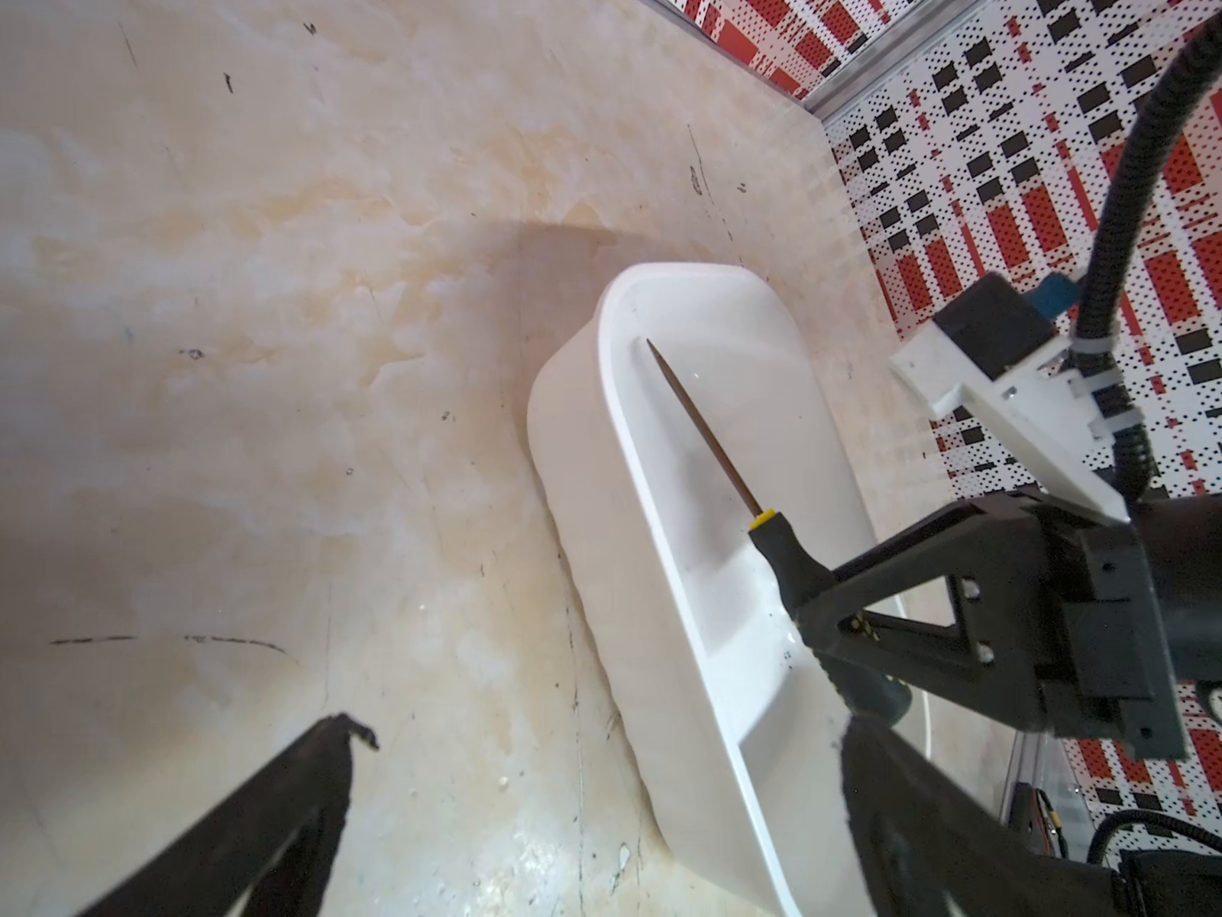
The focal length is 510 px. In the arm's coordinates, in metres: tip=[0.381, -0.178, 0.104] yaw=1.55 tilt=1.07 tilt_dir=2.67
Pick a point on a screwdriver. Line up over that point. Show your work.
Screwdriver: at (879, 695)
Going straight down, the gripper lands at: (400, 731)
Error right in the image: about 0.172 m
Error up in the image: about 0.010 m
Image right, in the arm's axes = (cos(yaw), sin(yaw)) = (cos(1.55), sin(1.55)) = (0.021, 1.000)
Image up, in the arm's axes = (-sin(yaw), cos(yaw)) = (-1.000, 0.021)
Move = error right * image right + error up * image up = 0.172 * (0.021, 1.000) + 0.010 * (-1.000, 0.021) = (-0.006, 0.172) m
New position = tip + move = (0.381, -0.178) + (-0.006, 0.172) = (0.375, -0.006) m
Distance to move = sqrt((-0.006)^2 + 0.172^2) = 0.172 m
Already lined up (within 0.02 m)? 0.172 >= 0.02, so no
